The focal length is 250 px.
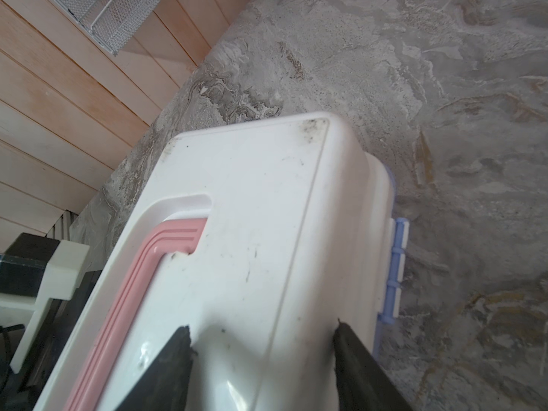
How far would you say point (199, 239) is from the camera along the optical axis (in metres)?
0.122

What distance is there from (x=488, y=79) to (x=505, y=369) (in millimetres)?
200

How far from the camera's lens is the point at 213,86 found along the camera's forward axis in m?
0.464

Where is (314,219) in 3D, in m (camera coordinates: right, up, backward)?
(0.014, -0.005, -0.094)

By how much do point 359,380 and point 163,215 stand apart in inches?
4.90

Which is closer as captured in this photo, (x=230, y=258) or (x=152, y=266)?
(x=230, y=258)

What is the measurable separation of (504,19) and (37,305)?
0.441 metres

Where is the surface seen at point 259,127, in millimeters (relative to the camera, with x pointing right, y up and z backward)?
(-8, 39, -132)

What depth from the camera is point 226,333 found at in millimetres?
89

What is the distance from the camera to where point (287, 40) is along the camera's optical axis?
0.402 m

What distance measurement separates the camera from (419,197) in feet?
0.671

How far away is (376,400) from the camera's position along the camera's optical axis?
0.065 m

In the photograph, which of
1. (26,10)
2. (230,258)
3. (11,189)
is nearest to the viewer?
(230,258)

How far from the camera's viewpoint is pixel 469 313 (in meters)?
0.163

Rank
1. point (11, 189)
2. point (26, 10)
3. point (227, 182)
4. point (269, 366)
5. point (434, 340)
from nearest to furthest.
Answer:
point (269, 366) < point (227, 182) < point (434, 340) < point (26, 10) < point (11, 189)

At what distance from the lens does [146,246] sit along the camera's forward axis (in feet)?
0.465

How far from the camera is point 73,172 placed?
55.7 cm

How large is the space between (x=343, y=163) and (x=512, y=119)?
0.585 feet

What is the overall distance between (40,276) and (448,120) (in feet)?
1.094

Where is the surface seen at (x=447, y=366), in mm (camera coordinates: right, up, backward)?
(100, -88, -157)

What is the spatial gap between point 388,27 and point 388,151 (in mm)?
168

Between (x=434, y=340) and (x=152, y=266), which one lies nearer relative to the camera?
(x=152, y=266)
